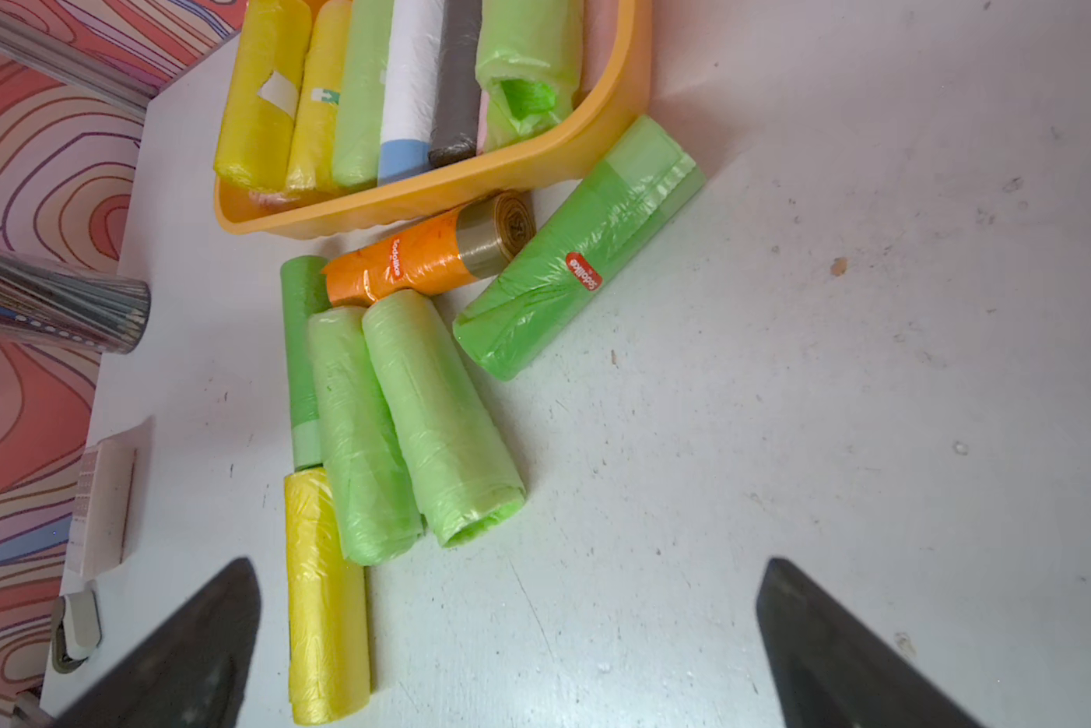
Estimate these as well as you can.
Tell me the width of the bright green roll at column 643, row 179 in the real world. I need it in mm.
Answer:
42 millimetres
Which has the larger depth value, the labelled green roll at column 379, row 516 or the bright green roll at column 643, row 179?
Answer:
the labelled green roll
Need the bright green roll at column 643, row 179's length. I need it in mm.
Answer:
142 millimetres
